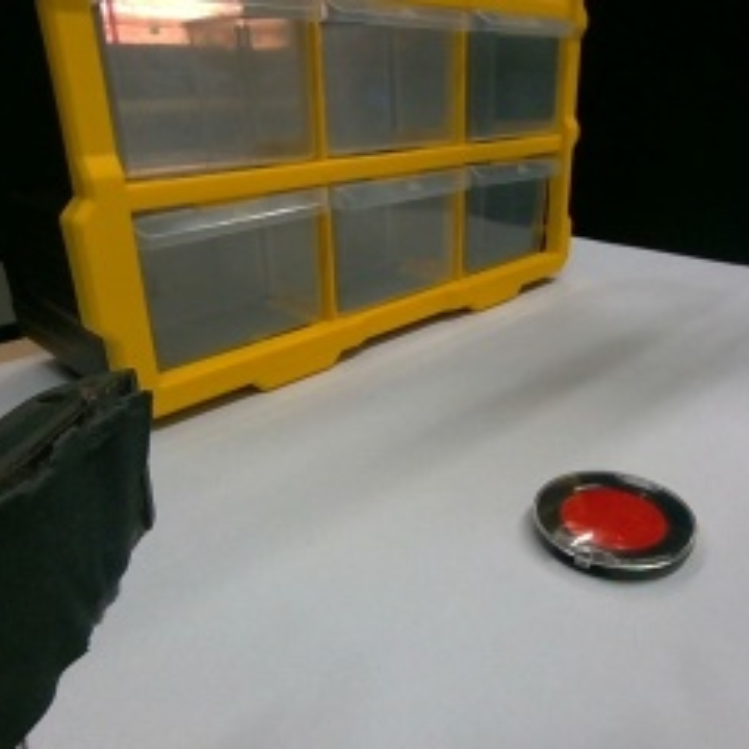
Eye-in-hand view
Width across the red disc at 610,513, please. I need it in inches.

1.5 inches

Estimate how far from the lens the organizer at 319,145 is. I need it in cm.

37.8 centimeters

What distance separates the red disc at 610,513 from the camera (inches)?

10.3 inches

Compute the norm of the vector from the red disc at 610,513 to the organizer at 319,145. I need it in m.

0.252 meters

